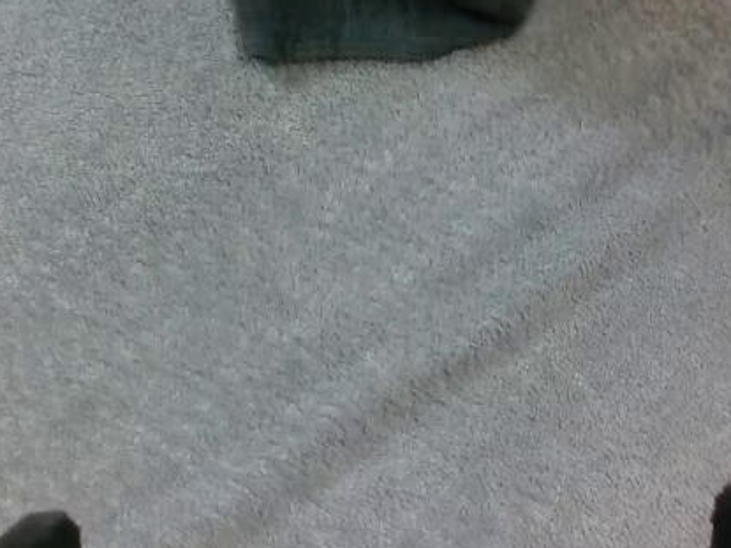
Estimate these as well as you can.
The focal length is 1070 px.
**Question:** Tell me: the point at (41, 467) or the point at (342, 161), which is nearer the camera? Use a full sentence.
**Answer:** Of the point at (41, 467) and the point at (342, 161), the lower depth value goes to the point at (41, 467).

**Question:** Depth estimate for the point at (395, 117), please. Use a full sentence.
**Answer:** The estimated depth of the point at (395, 117) from the camera is 39.2 cm.

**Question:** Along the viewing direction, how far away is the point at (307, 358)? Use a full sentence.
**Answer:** The estimated depth of the point at (307, 358) from the camera is 35.6 cm.

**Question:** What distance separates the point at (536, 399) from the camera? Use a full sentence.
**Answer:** Looking through the camera, the point at (536, 399) is about 36.2 cm away.

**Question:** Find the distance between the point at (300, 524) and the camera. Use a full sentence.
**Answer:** Looking through the camera, the point at (300, 524) is about 33.7 cm away.

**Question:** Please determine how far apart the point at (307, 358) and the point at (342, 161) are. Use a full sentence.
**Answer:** The 3D distance between the point at (307, 358) and the point at (342, 161) comes to 7.4 cm.

